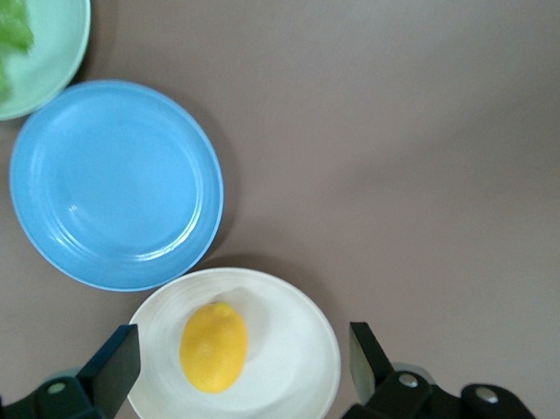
Would you need to slide right to line up with the lemon?
A. Yes
B. No
B.

Would you need to slide right to line up with the plate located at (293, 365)?
A. No
B. Yes
B.

Check the wrist cam and decide if the hand goes up or down to aim at the plate.
A. up
B. down
B.

From where this photo was taken, how far away is the lemon?
A. 14.8 centimeters
B. 31.1 centimeters
C. 64.9 centimeters
D. 7.1 centimeters
B.

Determine if the end effector, advanced 30 centimeters along its pointing direction, would still be short of the plate.
A. Yes
B. No
B.

